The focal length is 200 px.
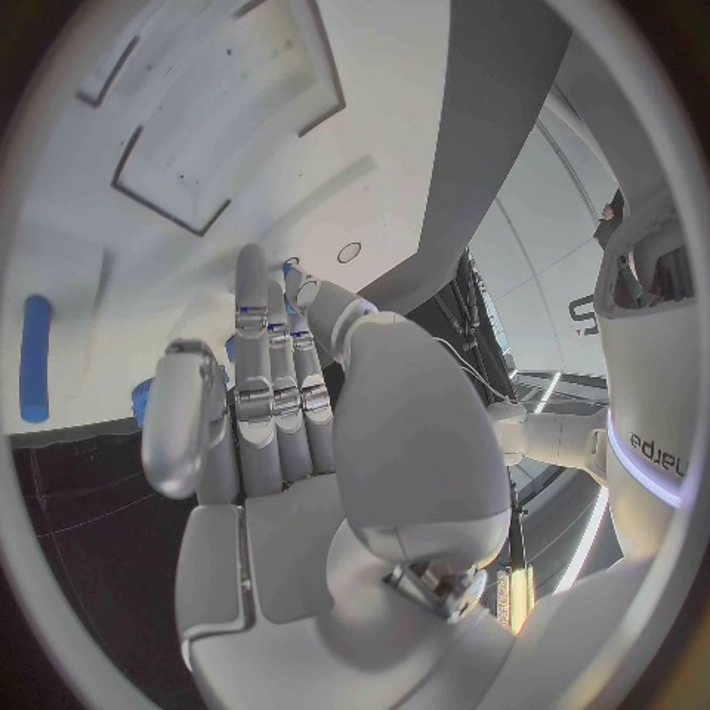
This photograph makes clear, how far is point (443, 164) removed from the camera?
0.387 feet

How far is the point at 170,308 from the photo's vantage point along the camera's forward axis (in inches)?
3.76

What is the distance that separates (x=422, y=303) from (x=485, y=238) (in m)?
2.12

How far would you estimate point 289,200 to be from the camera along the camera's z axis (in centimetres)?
8.8

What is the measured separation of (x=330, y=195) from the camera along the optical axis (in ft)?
0.33

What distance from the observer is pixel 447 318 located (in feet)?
2.15

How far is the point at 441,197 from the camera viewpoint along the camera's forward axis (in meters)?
0.16

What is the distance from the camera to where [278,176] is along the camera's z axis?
7.3 cm

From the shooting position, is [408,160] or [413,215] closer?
[408,160]

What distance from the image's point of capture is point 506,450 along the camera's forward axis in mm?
338

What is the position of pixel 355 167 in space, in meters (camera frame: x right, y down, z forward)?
(0.005, -0.082, 0.091)

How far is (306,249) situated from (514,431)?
0.48 m

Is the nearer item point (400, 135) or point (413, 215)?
point (400, 135)

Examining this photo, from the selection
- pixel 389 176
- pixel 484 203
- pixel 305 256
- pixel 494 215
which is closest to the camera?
pixel 389 176

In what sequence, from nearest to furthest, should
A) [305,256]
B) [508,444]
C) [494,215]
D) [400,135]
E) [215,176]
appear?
[215,176]
[400,135]
[305,256]
[508,444]
[494,215]

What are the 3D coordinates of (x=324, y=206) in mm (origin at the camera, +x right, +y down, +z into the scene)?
(-13, -69, 104)

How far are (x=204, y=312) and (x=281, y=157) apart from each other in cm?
10.1

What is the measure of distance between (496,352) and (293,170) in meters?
1.69

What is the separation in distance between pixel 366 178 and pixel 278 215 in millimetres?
54

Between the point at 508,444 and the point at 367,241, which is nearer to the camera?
the point at 367,241

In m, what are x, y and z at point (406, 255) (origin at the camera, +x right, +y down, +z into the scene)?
(0.074, -0.101, 0.234)

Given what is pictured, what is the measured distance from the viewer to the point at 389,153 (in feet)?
0.30

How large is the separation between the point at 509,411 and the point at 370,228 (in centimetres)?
43.6
